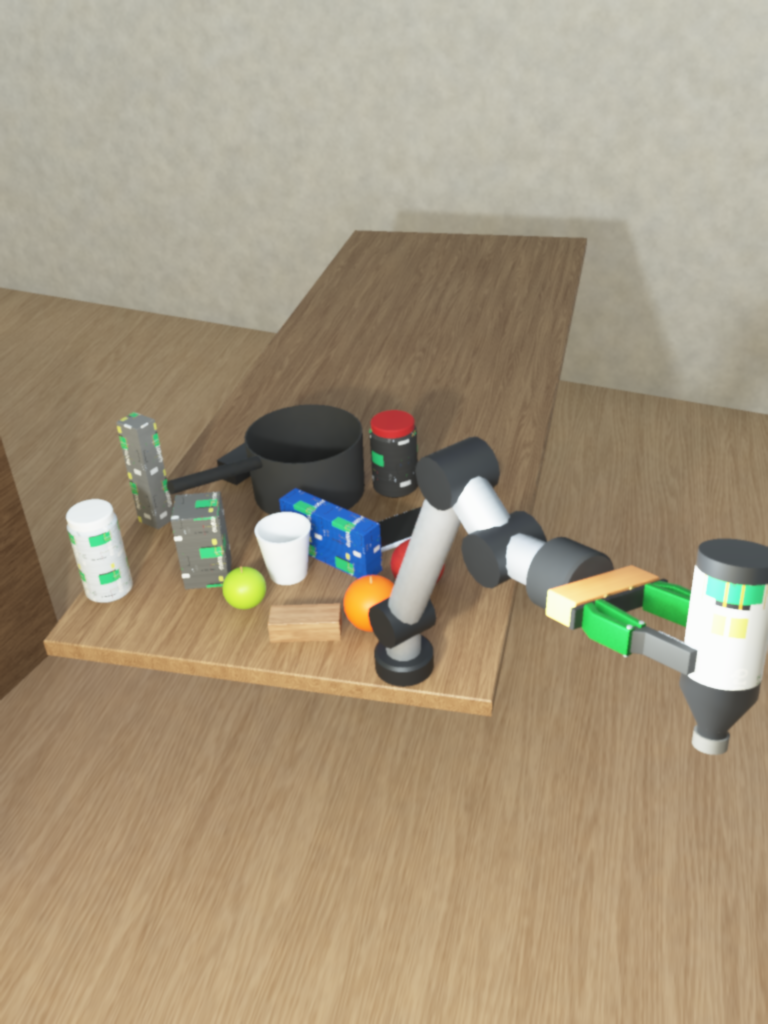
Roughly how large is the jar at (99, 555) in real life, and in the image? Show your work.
Actual span: about 15.7 cm
Endpoints: (86, 501), (111, 601)
Span in the image = sqrt((111 - 86)^2 + (601 - 501)^2) = 103 px
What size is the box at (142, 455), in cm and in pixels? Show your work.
Actual span: about 20.2 cm
Endpoints: (133, 412), (159, 528)
Span in the image = sqrt((159 - 133)^2 + (528 - 412)^2) = 119 px
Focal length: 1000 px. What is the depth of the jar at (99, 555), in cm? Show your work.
Depth = focal length * actual span / span in the image = 1000 * 15.7 / 103 = 152.4 cm
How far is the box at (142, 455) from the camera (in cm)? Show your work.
Depth = focal length * actual span / span in the image = 1000 * 20.2 / 119 = 169.7 cm
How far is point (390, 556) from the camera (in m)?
1.58
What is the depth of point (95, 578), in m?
1.49
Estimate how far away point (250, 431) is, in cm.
171.1
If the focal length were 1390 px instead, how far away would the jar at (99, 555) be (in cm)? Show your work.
Depth = focal length * actual span / span in the image = 1390 * 15.7 / 103 = 211.9 cm
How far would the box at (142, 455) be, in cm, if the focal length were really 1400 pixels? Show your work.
Depth = focal length * actual span / span in the image = 1400 * 20.2 / 119 = 237.6 cm
